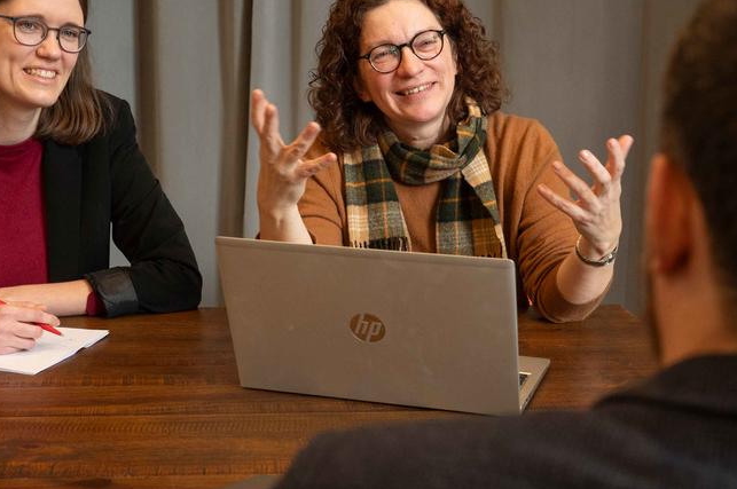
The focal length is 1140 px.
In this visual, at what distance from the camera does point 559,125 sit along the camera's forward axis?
3.30 metres

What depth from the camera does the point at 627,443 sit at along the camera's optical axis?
0.57 meters

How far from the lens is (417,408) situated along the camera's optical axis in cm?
143

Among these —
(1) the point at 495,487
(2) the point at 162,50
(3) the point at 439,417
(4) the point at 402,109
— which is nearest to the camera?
(1) the point at 495,487

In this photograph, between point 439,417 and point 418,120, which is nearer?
point 439,417

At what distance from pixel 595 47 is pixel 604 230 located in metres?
1.62

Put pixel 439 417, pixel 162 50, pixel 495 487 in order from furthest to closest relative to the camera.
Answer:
pixel 162 50 > pixel 439 417 > pixel 495 487

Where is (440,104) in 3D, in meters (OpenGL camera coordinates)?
(0.14, 0.27, -2.22)

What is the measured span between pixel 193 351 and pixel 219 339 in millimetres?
83

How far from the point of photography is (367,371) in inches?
56.5

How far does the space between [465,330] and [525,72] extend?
204 centimetres

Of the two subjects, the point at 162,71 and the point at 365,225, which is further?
the point at 162,71

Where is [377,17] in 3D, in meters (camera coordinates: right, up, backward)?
(0.02, 0.44, -2.24)

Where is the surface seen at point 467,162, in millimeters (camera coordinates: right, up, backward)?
(191, 160, -2218)

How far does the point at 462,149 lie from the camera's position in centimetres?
221

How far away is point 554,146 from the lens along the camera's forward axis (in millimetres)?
2293

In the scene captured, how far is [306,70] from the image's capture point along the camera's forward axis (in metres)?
3.25

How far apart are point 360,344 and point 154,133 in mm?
2004

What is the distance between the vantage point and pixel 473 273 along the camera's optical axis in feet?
4.34

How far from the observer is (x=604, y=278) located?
72.4 inches

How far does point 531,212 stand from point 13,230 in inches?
40.7

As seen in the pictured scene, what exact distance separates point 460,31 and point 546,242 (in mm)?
495

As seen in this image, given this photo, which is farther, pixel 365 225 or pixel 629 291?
pixel 629 291
